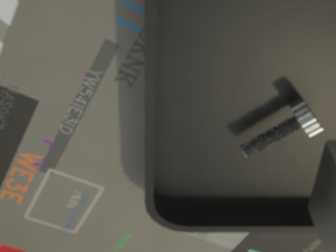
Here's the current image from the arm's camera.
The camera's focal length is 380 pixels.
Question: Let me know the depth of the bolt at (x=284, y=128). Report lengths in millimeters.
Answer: 146 millimeters

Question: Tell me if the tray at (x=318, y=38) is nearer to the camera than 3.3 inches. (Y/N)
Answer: N

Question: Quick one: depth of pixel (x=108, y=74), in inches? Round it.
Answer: 6 inches

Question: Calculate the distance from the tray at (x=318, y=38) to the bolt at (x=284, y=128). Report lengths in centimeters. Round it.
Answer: 4 centimeters

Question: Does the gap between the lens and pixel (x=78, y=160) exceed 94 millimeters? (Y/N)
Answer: Y

